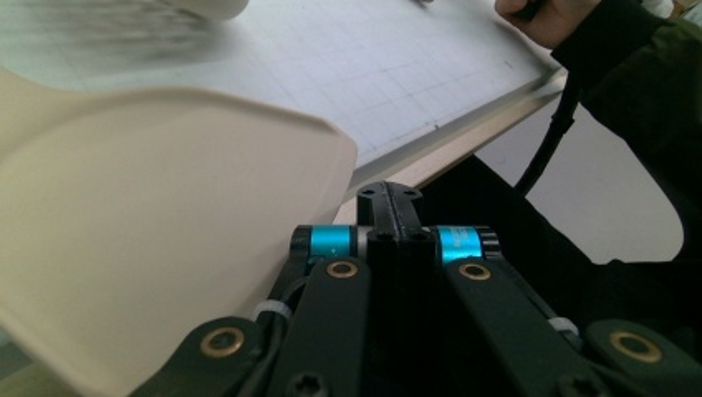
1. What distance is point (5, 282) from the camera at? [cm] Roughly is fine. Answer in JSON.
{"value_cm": 8}
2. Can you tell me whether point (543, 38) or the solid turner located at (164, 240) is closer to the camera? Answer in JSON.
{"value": "solid turner located at (164, 240)"}
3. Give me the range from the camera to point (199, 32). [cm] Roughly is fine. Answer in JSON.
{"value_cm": 18}
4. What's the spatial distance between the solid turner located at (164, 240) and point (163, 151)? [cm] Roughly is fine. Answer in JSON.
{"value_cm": 4}
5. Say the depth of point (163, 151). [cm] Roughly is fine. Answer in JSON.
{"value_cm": 12}
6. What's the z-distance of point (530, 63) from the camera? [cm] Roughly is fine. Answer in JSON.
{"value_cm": 35}
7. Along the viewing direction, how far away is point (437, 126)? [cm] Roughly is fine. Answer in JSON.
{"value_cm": 22}
